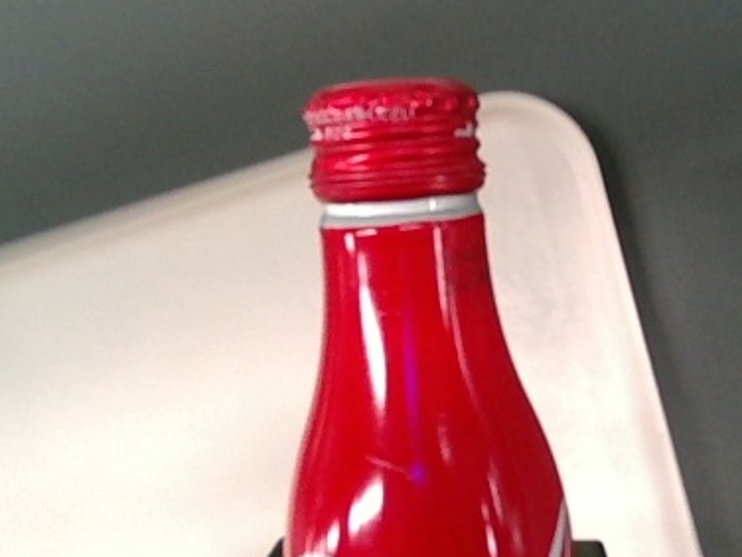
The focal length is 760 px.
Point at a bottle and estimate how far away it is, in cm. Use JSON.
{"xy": [427, 536], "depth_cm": 11.3}
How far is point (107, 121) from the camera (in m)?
0.30
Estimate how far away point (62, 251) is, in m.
0.31
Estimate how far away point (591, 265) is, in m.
0.27
